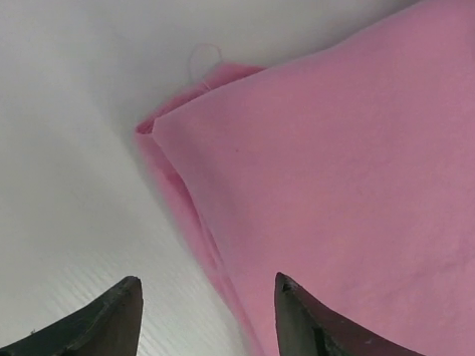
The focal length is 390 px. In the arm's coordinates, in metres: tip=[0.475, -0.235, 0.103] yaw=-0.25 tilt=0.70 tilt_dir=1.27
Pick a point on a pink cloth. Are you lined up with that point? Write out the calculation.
Pink cloth: at (360, 174)
Where the gripper would land, going straight down: (202, 246)
Gap right in the picture ≈ 0.086 m
Gap up in the picture ≈ 0.039 m
Picture right, in the arm's axes = (cos(yaw), sin(yaw)) = (cos(-0.25), sin(-0.25)) = (0.969, -0.247)
Picture up, in the arm's axes = (-sin(yaw), cos(yaw)) = (0.247, 0.969)
Move = gap right × picture right + gap up × picture up = 0.086 × (0.969, -0.247) + 0.039 × (0.247, 0.969) = (0.093, 0.017) m
Target = tip + move = (0.475, -0.235) + (0.093, 0.017) = (0.568, -0.218) m
Length of the move = √(0.093² + 0.017²) = 0.095 m
Lined up (within 0.02 m)? 0.095 ≥ 0.02, so no
